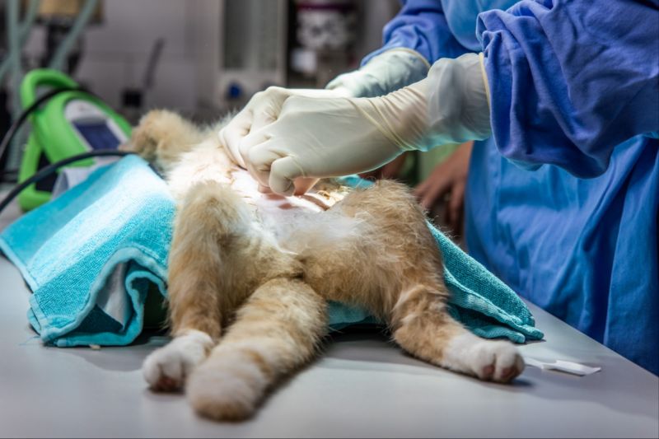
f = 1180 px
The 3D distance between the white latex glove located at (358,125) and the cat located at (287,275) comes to 5 inches.
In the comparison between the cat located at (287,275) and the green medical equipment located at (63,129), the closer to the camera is the cat.
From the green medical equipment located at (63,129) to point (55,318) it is 22 inches.
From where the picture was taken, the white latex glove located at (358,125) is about 34 inches away.
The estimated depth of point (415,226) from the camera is 32 inches.
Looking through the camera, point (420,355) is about 30 inches away.
